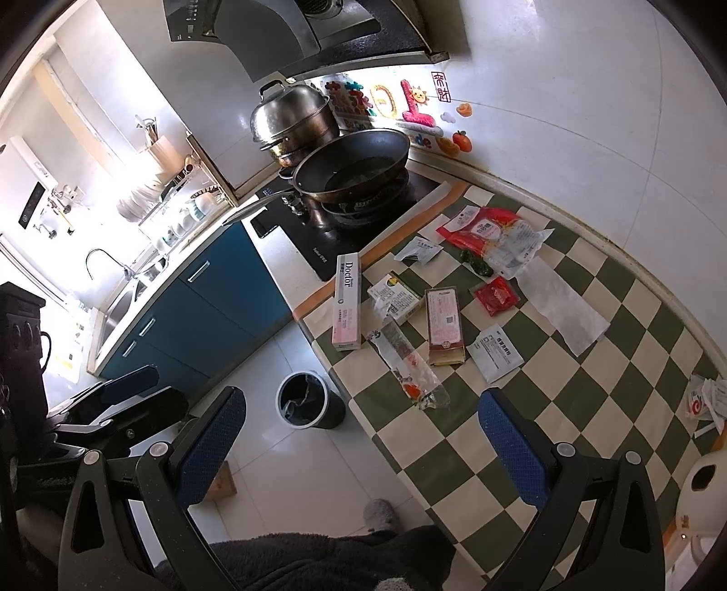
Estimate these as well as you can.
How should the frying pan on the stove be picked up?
Grasp it firmly by its long handle and keep it level, treating it as hot until checked.
distance from camera to the spot at (184, 153)? Answer in a sentence.
The estimated depth of the spot at (184, 153) from the camera is 0.93 meters.
I'm wondering how far the spot at (219, 329) is from the trash bin located at (305, 400). Answer in a sentence.
The distance of the trash bin located at (305, 400) from the spot at (219, 329) is about 0.63 meters.
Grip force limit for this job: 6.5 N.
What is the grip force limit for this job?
6.5 N
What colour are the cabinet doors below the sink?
Dark teal blue
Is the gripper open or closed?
The gripper is open, with a wide gap between its two fingers.
How far does the trash bin located at (305, 400) lie from the point of view of this shot? Answer in a sentence.
In this image, the depth of the trash bin located at (305, 400) is roughly 1.16 meters.
Is it the case that the spot at (291, 362) lies farther from the camera than the spot at (181, 335)?
yes
